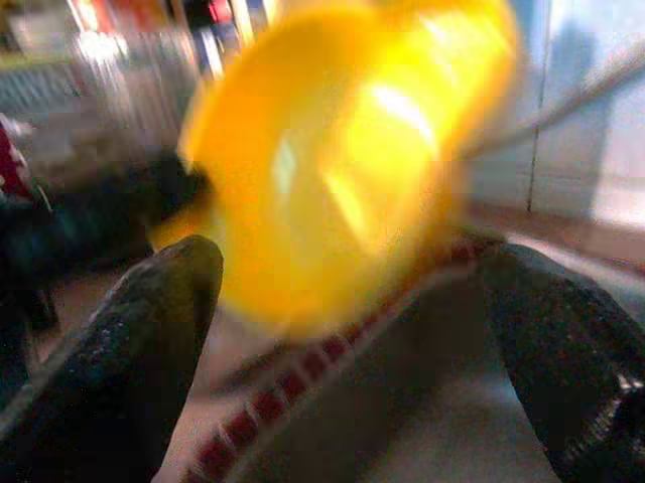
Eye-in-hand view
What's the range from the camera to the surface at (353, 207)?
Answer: The distance between the lens and the surface at (353, 207) is 0.177 metres.
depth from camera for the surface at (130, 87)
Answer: The range from the camera to the surface at (130, 87) is 0.353 metres.
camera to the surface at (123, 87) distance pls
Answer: The estimated depth of the surface at (123, 87) from the camera is 0.355 metres.
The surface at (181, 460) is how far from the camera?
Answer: The depth of the surface at (181, 460) is 0.217 metres.
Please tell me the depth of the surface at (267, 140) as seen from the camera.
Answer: In this image, the depth of the surface at (267, 140) is roughly 0.191 metres.
